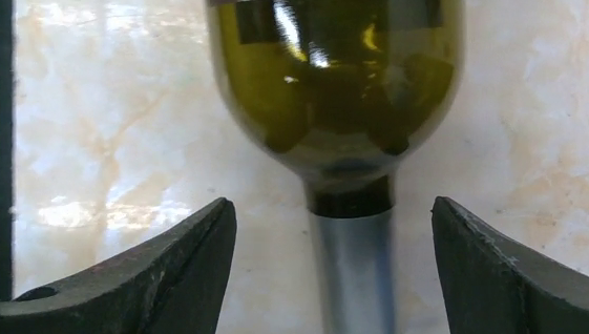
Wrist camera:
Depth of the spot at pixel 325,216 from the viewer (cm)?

13.8 cm

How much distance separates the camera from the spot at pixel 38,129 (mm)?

172 mm

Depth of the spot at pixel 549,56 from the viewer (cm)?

17.5 cm

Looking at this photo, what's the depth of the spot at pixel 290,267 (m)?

0.184 m

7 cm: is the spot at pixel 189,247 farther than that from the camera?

Yes

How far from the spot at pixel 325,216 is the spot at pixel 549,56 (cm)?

11.9 cm

